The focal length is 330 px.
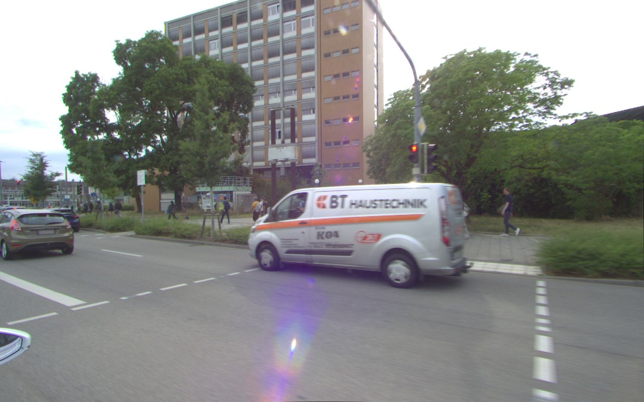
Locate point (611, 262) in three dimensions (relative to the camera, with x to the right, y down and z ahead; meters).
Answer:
(5.94, 1.09, 6.76)

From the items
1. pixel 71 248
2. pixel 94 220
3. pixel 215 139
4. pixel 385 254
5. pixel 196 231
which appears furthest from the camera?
pixel 94 220

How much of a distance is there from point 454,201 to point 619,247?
13.3 feet

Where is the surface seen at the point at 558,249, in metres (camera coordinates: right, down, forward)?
(5.24, 0.89, 7.31)

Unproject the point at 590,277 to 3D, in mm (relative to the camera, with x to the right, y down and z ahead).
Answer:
(5599, 1409, 6872)

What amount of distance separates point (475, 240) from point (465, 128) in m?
6.58

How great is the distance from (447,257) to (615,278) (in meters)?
4.02

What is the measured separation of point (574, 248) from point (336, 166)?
161 ft

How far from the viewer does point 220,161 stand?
1389 cm

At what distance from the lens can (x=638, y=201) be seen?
20866 millimetres

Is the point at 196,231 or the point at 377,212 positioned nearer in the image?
the point at 377,212

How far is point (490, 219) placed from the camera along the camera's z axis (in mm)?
19778

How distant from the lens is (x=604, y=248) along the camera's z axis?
22.8 ft

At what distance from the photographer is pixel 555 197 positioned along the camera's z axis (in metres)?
20.0

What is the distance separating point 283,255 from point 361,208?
222 cm

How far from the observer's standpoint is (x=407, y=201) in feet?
20.4

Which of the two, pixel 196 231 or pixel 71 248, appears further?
pixel 196 231

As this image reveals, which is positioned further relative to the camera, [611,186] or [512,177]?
[512,177]

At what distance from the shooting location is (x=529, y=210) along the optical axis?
2253 centimetres

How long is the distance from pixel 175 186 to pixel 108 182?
45.0 feet

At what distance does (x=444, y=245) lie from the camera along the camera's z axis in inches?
231

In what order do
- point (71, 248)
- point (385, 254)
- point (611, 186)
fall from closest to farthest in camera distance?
point (385, 254), point (71, 248), point (611, 186)

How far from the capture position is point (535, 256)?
8751mm
